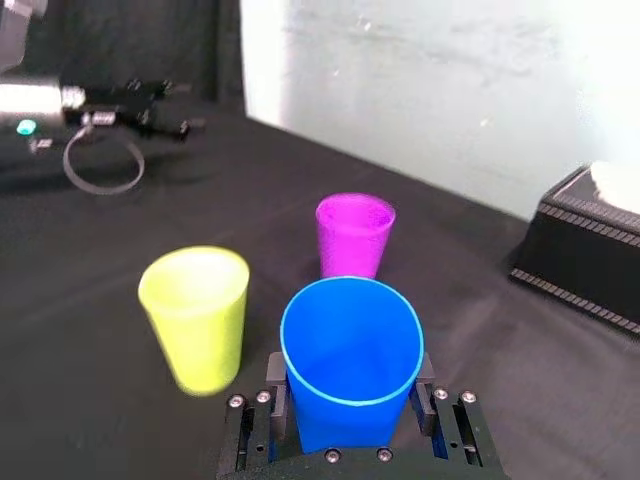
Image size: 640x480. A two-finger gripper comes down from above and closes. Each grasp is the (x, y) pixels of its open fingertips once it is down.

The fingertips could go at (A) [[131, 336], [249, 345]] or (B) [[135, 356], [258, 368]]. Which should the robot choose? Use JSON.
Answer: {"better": "A", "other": "slips"}

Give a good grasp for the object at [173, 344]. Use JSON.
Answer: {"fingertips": [[129, 326], [265, 301]]}

